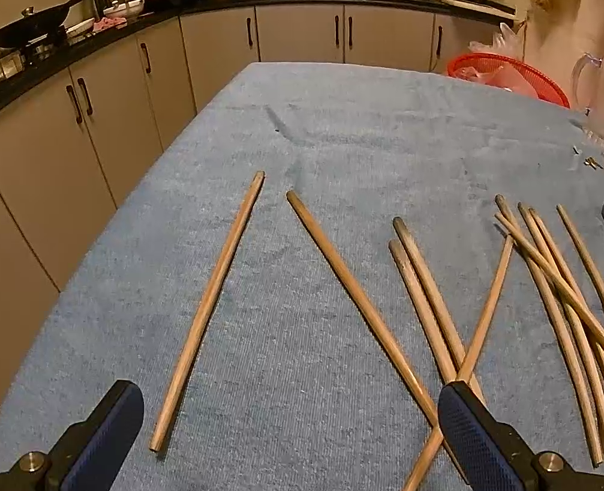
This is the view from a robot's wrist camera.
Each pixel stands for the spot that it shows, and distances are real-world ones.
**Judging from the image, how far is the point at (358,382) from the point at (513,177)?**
0.28 m

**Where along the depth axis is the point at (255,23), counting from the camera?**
1.36 m

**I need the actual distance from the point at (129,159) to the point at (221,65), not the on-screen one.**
0.64 m

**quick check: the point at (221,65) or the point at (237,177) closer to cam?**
the point at (237,177)

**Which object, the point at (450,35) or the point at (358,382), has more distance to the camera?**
the point at (450,35)

